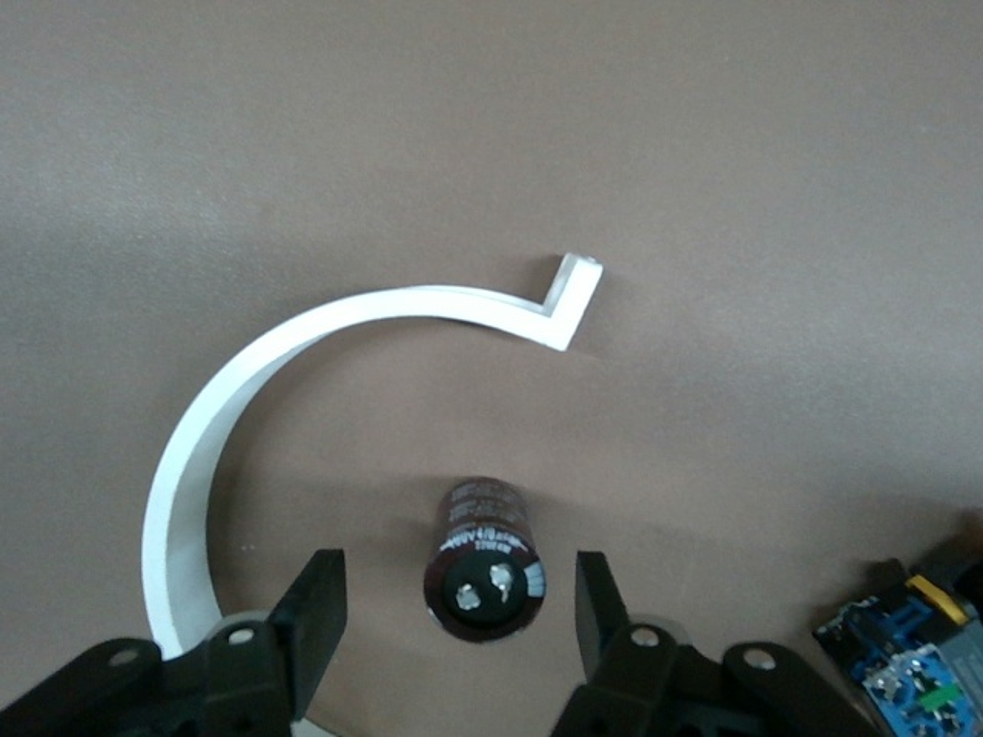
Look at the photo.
To pick up the capacitor, how wide is it across, in meters? Just the number.
Answer: 0.026
